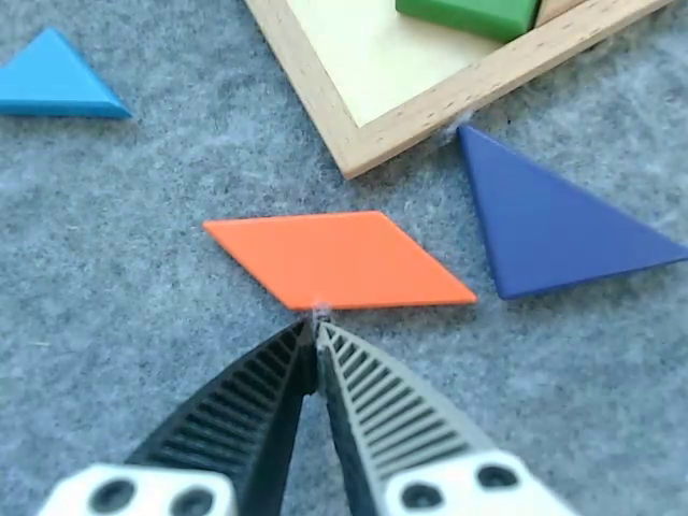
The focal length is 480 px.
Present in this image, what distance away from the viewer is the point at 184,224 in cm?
14.0

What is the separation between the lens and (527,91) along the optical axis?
0.437 feet

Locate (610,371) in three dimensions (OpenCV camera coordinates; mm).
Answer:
(68, 29, 126)

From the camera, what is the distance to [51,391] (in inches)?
5.54

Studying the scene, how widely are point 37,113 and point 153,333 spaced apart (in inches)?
2.86

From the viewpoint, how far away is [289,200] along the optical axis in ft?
0.451

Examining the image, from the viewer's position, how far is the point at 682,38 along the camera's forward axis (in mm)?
130

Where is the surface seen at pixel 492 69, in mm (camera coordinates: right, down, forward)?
(38, -48, 126)

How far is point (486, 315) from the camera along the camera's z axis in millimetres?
130

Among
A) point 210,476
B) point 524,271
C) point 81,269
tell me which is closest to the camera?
point 210,476

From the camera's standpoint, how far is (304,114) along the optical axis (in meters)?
0.139

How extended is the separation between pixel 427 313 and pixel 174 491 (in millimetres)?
80

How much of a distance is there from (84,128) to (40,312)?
56 millimetres

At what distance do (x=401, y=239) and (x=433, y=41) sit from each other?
56mm

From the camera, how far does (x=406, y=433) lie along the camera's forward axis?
84 mm

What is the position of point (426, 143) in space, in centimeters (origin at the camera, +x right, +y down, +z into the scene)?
(2.3, -3.2, 13.5)

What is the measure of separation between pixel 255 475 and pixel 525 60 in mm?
115

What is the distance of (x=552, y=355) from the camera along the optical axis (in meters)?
0.127

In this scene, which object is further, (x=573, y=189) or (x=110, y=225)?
(x=110, y=225)

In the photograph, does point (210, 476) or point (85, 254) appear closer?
point (210, 476)

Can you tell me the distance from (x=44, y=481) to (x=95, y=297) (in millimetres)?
54

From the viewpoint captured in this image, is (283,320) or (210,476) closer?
(210,476)

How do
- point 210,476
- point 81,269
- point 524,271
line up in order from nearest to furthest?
point 210,476
point 524,271
point 81,269
